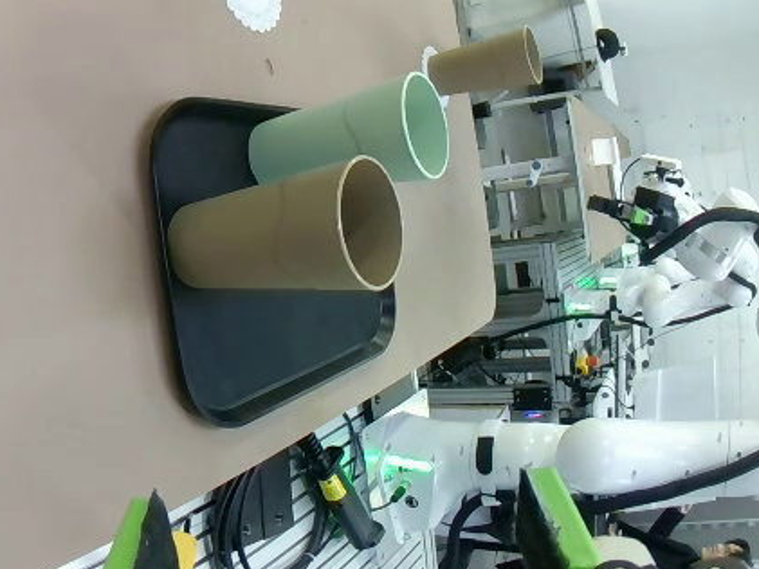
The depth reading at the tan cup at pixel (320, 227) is 0.387 m.
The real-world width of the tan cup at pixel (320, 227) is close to 0.071 m.
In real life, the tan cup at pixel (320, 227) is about 0.169 m long.
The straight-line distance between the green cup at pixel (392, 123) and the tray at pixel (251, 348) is 0.222 m.
